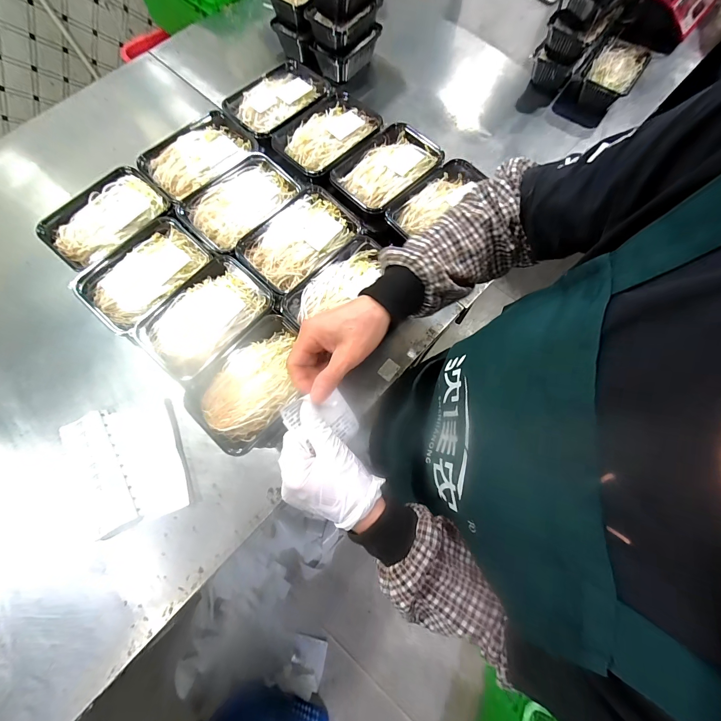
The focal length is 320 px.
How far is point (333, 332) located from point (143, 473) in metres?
0.520

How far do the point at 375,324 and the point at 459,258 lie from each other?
0.123 metres

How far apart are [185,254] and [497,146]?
80.4 centimetres

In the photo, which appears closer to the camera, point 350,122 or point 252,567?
point 350,122

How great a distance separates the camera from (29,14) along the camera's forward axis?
1.454m

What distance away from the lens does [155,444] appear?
602 millimetres

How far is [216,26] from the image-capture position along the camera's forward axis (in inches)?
40.00

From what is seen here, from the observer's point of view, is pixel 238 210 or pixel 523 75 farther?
pixel 523 75

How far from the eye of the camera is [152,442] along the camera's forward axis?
1.978 ft

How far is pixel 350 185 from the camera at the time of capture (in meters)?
0.546

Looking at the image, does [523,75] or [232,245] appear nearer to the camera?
[232,245]

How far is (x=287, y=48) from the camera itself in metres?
0.885

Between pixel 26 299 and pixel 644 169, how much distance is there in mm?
1018

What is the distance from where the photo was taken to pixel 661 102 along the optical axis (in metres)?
0.926

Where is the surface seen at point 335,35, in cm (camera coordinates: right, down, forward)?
(-5.8, -77.3, 76.7)

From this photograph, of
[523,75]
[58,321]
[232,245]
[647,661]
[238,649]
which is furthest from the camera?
[238,649]

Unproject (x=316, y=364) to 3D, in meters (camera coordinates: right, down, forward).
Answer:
(-0.046, 0.004, 0.333)

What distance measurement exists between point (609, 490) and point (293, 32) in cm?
119.3

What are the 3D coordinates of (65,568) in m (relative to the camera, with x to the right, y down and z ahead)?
(-0.500, 0.353, 0.547)

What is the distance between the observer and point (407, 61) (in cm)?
100.6

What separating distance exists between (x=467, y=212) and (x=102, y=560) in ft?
2.534

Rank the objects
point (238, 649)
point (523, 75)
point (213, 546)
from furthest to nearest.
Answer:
1. point (238, 649)
2. point (523, 75)
3. point (213, 546)

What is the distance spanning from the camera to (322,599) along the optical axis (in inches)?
50.57
